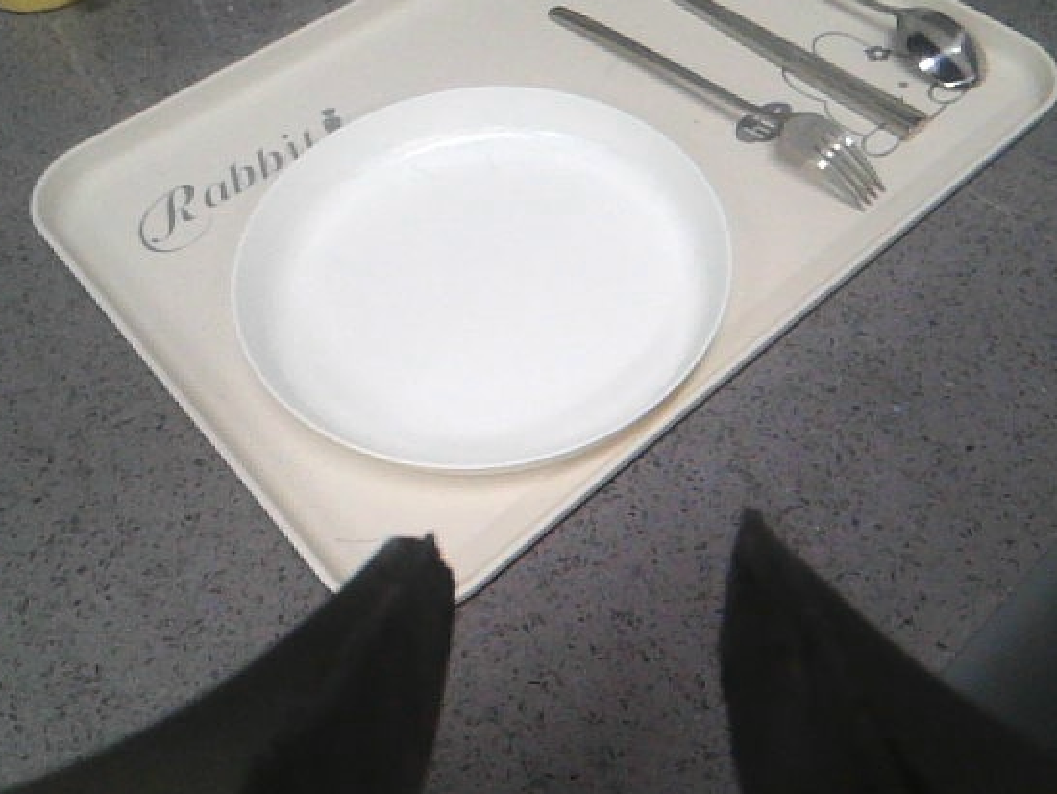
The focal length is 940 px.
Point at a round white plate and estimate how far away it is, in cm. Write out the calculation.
Position in the image: (485, 275)
Opposite edges: (233, 278), (729, 278)
Span in the image = 729 - 233 = 496 px
Real span ~ 18.2 cm
Distance from the camera = focal length * real span / span in the image = 940 * 18.2 / 496 = 34.5 cm
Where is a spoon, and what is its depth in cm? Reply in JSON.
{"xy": [942, 50], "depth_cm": 42.5}
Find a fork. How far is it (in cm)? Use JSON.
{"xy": [813, 141], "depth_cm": 40.4}
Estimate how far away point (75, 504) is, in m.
0.32
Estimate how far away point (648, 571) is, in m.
0.30
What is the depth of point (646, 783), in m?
0.27
